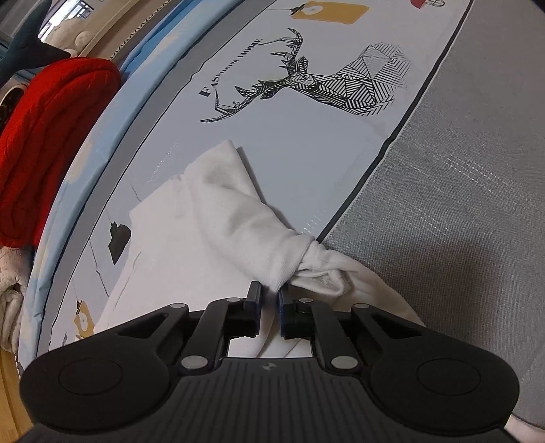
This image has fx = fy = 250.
the grey fabric at (459, 204) camera range: 0.144 meters.
proximity winner the white garment at (238, 218) vs the point at (339, 81): The white garment at (238, 218).
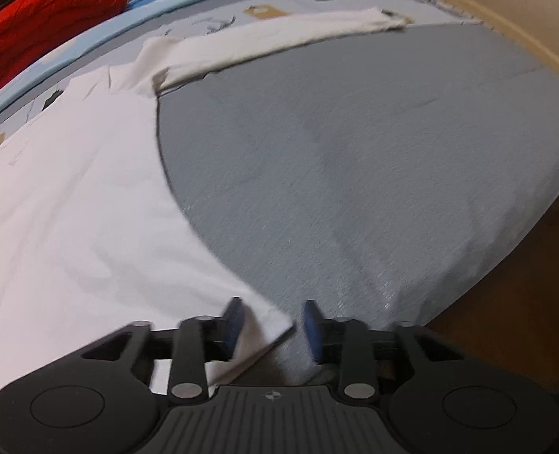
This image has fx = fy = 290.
the point at (380, 265) camera range: 0.201 meters.
proximity winner the point at (472, 43) vs the point at (275, 287): The point at (275, 287).
